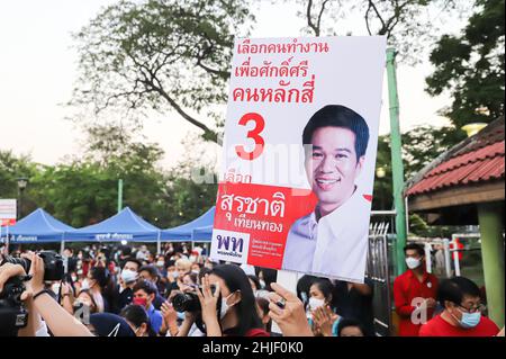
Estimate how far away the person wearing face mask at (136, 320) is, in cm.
350.0
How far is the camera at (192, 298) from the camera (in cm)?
237.7
